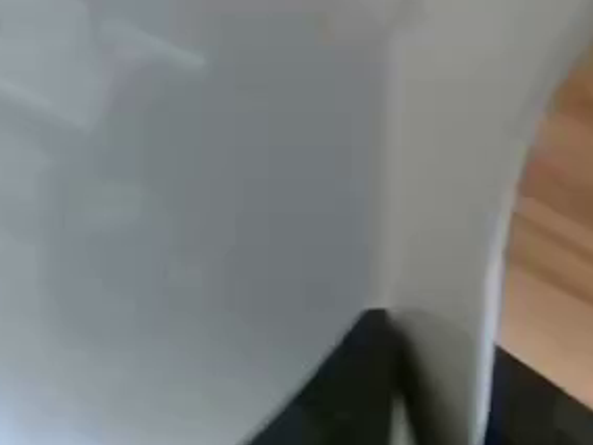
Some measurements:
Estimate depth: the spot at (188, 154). 0.119 m.
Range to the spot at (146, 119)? 0.118 m.
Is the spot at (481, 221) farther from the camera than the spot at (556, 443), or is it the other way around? The spot at (481, 221).
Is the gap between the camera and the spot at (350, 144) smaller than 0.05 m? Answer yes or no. No.
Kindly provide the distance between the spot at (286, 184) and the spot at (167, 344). 0.037 m.
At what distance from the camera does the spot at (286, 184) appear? 0.120 m.
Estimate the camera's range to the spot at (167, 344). 0.127 m.
